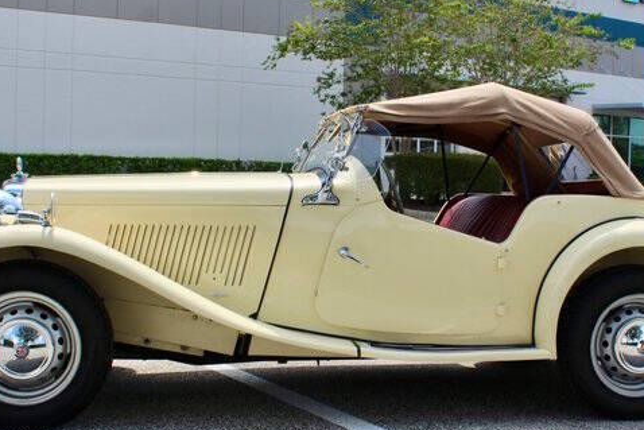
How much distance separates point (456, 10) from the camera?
24235 millimetres

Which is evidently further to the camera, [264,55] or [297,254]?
[264,55]

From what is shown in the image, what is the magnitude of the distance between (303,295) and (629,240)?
5.80 ft

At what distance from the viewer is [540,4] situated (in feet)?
85.2

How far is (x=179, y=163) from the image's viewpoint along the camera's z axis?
2699cm

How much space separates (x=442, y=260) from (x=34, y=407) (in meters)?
2.13

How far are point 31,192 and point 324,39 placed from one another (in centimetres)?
2152

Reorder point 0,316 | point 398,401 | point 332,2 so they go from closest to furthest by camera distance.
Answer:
point 0,316 < point 398,401 < point 332,2

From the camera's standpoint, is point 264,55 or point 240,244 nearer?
point 240,244

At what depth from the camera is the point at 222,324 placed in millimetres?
4186

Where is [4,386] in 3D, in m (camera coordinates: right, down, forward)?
(-1.49, 0.81, 4.13)

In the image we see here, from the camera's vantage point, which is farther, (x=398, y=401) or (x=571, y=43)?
(x=571, y=43)

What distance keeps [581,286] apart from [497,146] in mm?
1441

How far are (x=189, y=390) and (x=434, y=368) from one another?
1736 millimetres

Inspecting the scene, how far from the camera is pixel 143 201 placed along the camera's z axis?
441 centimetres

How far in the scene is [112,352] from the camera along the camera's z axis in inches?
165

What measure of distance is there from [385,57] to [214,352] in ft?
68.8

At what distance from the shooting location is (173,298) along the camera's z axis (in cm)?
414

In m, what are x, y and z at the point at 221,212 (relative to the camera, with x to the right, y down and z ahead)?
(-0.51, -0.01, 4.42)

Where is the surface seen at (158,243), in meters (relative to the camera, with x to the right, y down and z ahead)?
(-0.83, 0.14, 4.42)

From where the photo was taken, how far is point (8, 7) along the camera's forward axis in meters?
25.2

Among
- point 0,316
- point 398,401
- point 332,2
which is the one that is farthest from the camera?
point 332,2

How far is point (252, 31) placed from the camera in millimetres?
28685
